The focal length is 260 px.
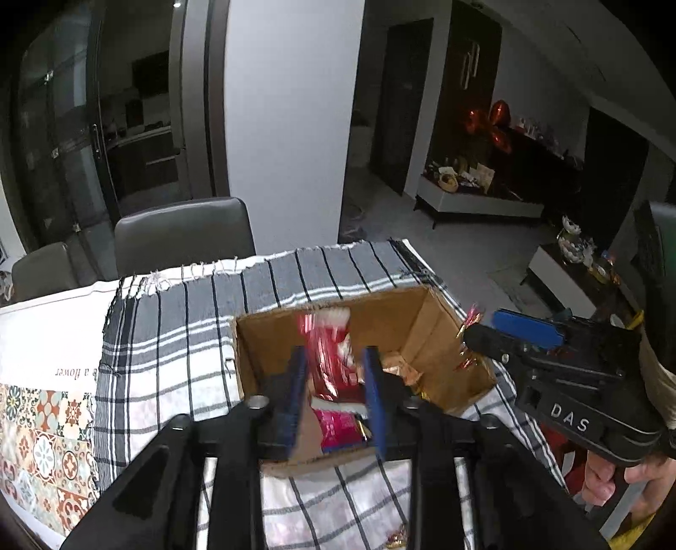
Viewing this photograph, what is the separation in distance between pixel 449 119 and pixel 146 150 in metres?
3.26

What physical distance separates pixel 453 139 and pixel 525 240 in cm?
143.9

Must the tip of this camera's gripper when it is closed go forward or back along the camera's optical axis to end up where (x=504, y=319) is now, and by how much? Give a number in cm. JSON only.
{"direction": "forward", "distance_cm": 3.0}

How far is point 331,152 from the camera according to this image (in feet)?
3.83

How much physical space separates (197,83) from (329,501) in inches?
57.32

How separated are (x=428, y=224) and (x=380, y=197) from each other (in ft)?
2.04

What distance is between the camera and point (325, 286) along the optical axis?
506 mm

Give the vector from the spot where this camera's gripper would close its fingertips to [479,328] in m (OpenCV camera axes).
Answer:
(0.089, -0.010, 0.011)

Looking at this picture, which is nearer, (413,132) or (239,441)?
(239,441)

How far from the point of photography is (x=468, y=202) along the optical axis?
2.10m

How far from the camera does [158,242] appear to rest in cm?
50.4

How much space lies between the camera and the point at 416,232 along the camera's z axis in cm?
213.7

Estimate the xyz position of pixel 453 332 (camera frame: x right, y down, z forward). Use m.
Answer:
(0.136, 0.051, 0.273)

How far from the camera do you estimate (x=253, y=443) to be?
0.06 meters

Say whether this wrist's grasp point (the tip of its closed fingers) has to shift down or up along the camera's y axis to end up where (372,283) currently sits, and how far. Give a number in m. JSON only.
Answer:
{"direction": "up", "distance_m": 0.044}

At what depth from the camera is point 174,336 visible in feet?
1.25

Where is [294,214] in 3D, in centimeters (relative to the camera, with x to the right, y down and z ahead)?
(-21.9, -39.4, 135.4)

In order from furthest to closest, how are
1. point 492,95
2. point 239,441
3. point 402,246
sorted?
point 492,95 → point 402,246 → point 239,441

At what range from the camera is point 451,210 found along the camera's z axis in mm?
2118

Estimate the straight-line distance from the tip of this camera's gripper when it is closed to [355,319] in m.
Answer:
0.17

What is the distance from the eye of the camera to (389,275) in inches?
21.43

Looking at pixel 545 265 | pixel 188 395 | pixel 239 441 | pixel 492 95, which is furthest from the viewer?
pixel 492 95

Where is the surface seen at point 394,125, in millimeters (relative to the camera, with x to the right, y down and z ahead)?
(681, -1849, 2484)

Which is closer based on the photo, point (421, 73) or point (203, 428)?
point (203, 428)

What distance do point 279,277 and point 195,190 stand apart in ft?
3.65

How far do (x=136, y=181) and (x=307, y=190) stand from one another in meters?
2.62
